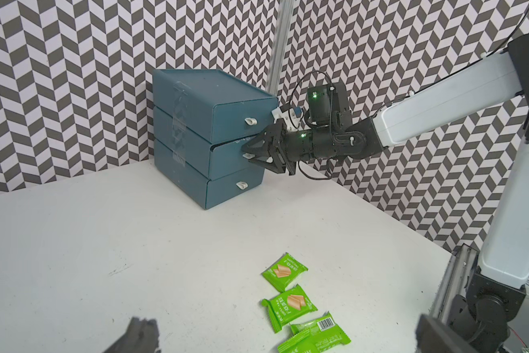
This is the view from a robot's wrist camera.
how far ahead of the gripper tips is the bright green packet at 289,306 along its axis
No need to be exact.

Approx. 23 cm

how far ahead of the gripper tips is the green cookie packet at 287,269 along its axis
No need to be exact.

Approx. 31 cm

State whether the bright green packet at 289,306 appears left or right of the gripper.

Right

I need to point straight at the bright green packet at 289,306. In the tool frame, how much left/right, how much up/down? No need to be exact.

Right by 3 cm, down by 29 cm

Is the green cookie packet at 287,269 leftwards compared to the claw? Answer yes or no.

No

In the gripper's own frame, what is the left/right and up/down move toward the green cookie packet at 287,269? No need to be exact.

Right by 3 cm, down by 29 cm

